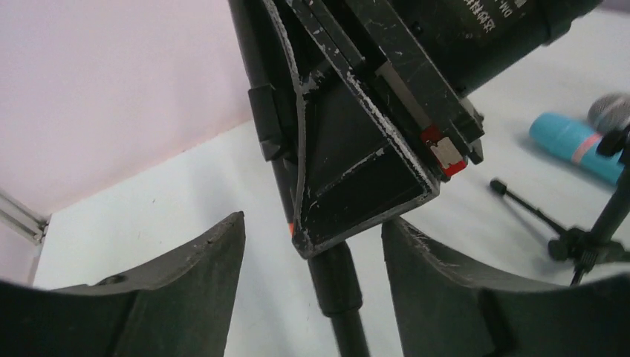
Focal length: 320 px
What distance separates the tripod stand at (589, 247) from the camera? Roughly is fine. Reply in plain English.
The distance between the lens and the tripod stand is 28 centimeters.
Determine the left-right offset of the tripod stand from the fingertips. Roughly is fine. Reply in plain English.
The arm's lateral step to align the jaws with the tripod stand is 24 centimeters right.
